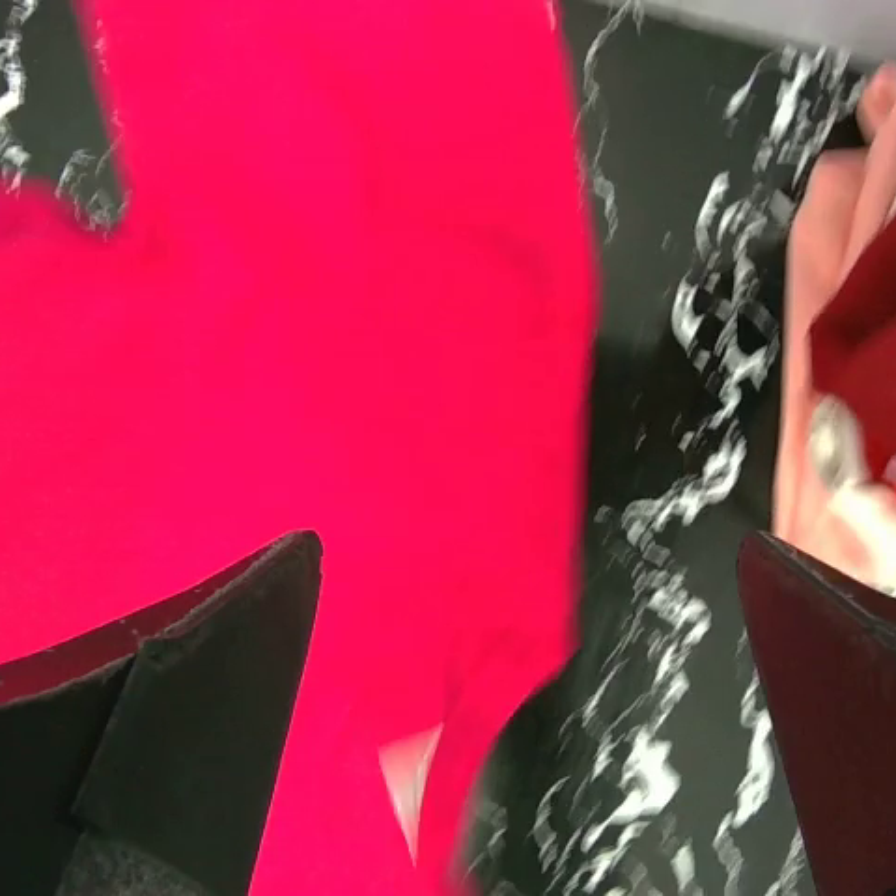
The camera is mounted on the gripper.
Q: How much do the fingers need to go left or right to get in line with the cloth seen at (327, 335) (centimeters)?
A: 8.5 cm left
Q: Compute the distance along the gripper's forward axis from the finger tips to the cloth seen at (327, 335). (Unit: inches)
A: 6.1 in
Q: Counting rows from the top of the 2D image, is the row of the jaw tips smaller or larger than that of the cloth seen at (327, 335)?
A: larger
